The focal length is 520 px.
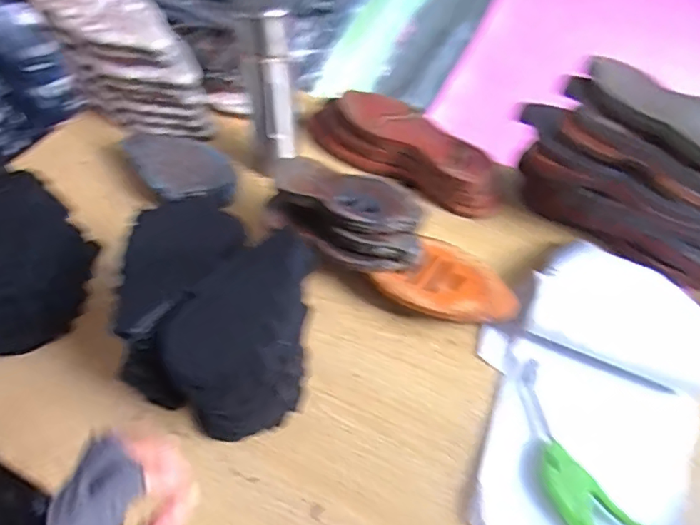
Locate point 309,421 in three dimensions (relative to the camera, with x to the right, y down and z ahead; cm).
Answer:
(-4.2, 16.7, 54.4)

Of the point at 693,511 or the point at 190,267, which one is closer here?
the point at 190,267

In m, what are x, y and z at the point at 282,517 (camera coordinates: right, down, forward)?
(-0.065, 0.245, 0.499)

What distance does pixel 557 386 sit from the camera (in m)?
0.577

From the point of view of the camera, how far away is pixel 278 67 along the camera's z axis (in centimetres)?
63.9

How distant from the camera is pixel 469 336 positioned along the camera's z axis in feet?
2.062

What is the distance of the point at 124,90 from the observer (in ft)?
2.443

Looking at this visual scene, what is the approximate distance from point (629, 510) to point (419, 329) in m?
0.277

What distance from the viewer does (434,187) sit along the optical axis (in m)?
0.746

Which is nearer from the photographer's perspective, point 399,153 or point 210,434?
point 210,434

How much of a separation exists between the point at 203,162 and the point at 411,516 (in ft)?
1.669

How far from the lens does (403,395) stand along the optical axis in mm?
575

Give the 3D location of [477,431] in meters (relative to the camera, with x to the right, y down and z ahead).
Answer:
(0.135, 0.179, 0.550)

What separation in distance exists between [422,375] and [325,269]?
172 millimetres

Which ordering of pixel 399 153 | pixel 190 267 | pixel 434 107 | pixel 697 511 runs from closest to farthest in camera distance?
pixel 190 267
pixel 697 511
pixel 399 153
pixel 434 107

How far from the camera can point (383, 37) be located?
72.26 inches

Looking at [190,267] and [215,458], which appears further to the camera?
[215,458]

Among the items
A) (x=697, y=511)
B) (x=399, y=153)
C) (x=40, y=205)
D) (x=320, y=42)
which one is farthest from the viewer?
(x=320, y=42)

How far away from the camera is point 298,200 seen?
601 mm

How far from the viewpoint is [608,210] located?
675 mm

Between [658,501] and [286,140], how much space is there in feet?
1.959

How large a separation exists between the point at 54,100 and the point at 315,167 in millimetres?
1285

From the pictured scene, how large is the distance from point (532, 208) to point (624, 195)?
0.126 meters
